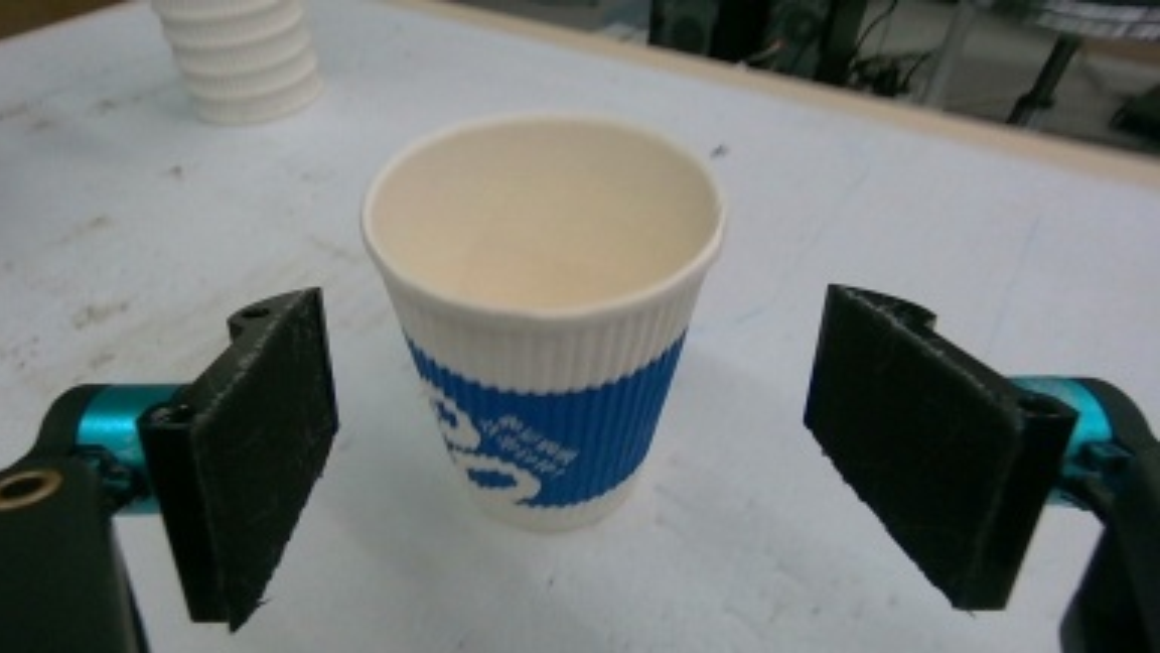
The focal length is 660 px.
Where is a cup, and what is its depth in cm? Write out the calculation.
Position in the image: (240, 43)
Endpoints: (176, 61), (315, 61)
Size in pixels = 315 − 176 = 139 px
True size ≈ 7.5 cm
Distance from the camera = focal length × true size ÷ size in pixels = 660 × 7.5 ÷ 139 = 35.6 cm
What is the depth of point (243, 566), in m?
0.08
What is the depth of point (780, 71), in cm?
157.0
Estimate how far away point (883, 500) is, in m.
0.09
